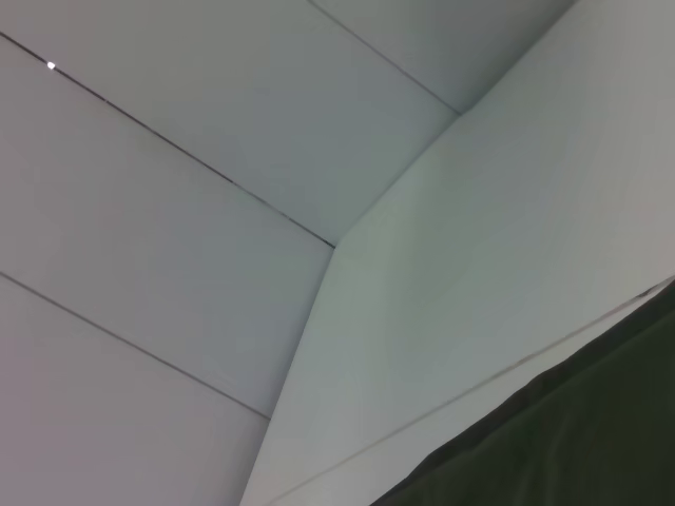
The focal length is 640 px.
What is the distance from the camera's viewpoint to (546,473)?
1.320ft

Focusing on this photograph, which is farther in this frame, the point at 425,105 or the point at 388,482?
the point at 425,105

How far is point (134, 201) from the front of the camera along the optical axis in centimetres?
109.8

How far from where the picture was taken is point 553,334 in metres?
0.488

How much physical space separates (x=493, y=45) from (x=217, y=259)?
57.3 cm

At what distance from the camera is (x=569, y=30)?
0.825 meters

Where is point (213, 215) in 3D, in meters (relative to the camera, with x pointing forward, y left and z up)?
(1.162, 0.237, 0.072)

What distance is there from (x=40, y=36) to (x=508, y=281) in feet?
2.962

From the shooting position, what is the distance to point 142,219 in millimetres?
1092

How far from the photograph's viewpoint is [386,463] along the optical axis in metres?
0.606

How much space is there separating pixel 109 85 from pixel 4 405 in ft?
1.821

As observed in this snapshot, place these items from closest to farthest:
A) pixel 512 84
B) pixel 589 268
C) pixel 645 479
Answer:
pixel 645 479 → pixel 589 268 → pixel 512 84

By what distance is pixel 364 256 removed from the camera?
105.8 cm

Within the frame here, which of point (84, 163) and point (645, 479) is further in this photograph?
point (84, 163)

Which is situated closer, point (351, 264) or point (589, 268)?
point (589, 268)

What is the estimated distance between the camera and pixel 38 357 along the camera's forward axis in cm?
92.2

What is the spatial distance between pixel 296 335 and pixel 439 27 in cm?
56.2

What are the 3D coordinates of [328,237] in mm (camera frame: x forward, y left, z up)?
(1257, 30, 34)

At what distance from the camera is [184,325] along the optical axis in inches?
41.14

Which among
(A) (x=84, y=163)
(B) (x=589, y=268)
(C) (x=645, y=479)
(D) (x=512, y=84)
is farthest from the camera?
(A) (x=84, y=163)

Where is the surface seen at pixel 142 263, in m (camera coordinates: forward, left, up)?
(1.060, 0.332, -0.013)

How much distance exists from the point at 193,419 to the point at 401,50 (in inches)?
25.31

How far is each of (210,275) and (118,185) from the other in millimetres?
219
